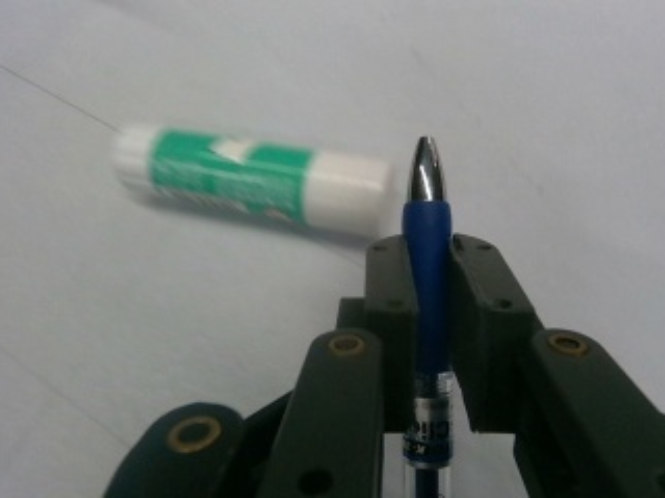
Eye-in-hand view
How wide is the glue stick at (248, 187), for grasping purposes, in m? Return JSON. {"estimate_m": 0.025}
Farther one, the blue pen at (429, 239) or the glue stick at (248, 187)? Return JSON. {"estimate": "glue stick"}
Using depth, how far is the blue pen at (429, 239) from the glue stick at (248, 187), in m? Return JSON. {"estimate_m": 0.076}
